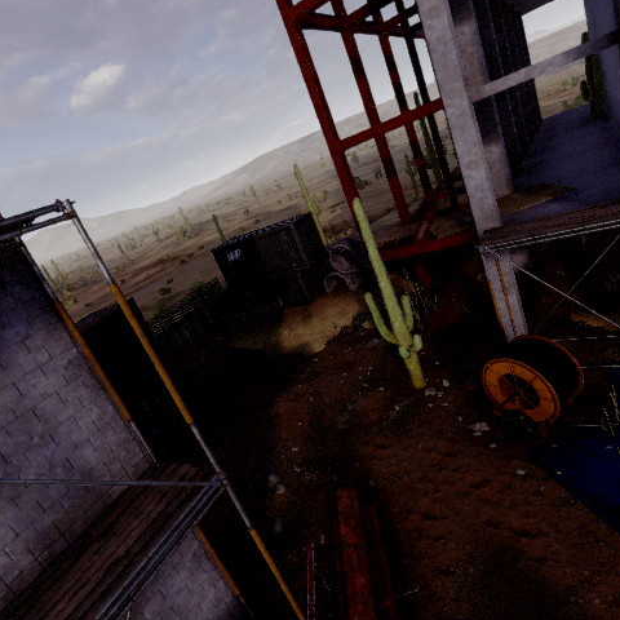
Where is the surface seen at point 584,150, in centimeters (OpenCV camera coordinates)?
(1179, -686, 1769)

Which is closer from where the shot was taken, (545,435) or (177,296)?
(545,435)

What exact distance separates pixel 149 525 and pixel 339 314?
1632 centimetres

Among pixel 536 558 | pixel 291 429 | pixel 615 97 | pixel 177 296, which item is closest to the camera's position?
pixel 536 558

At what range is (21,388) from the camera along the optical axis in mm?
5479

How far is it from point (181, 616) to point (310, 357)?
12.3 metres

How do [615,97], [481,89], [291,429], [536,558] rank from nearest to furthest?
[536,558] < [481,89] < [291,429] < [615,97]

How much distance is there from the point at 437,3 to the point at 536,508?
1195 centimetres

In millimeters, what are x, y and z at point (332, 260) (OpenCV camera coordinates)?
(1292, -2850, 23488)

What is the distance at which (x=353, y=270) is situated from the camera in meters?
22.7

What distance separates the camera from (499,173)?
15080 mm

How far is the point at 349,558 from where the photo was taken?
7713 mm

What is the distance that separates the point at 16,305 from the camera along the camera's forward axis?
5.53 metres

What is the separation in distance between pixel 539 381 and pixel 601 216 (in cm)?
426

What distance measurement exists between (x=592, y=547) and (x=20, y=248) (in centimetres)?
1041

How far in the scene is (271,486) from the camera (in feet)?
38.8

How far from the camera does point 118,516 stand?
5.81m

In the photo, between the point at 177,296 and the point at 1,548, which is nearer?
the point at 1,548

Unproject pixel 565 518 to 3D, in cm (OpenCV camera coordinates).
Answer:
(483, 394, 794)

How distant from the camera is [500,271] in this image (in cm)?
1259

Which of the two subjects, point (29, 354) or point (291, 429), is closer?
point (29, 354)

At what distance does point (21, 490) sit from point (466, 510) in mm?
8099

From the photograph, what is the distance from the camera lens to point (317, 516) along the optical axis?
33.7ft
